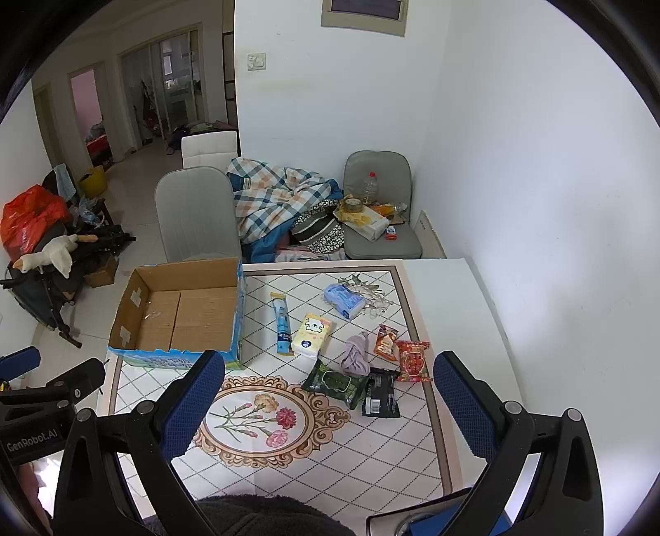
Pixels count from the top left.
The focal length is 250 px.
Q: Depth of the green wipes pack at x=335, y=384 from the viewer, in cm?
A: 49.2cm
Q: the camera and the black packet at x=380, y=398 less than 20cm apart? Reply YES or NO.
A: NO
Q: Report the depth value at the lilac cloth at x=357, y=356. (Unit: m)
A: 0.534m
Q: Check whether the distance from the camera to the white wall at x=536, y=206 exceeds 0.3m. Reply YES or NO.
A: YES
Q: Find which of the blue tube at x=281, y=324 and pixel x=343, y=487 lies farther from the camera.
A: the blue tube at x=281, y=324
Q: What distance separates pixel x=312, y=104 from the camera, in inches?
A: 39.7in
